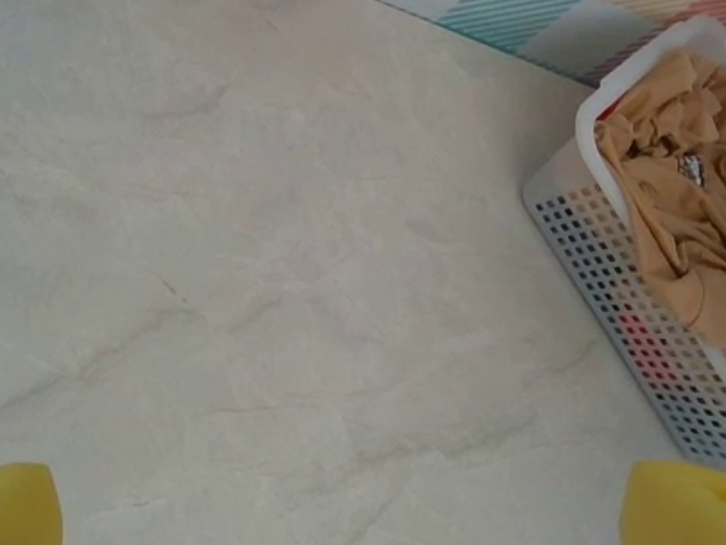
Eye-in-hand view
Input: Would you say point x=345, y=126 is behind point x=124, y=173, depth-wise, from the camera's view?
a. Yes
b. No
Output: a
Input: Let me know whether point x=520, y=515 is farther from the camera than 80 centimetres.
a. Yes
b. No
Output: b
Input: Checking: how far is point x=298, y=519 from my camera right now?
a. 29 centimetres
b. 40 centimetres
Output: b
